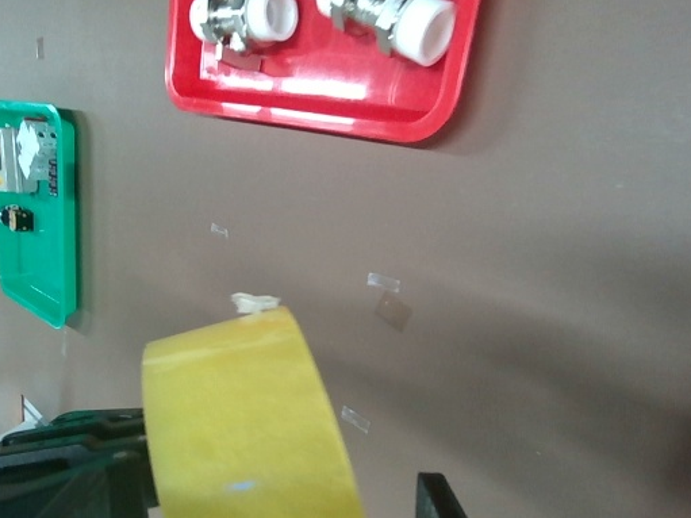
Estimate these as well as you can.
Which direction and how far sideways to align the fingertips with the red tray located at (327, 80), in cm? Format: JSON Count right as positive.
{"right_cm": 3.5}
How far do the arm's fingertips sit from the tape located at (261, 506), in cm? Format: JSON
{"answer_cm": 2.1}
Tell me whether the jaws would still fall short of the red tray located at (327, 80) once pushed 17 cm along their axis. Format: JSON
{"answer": true}
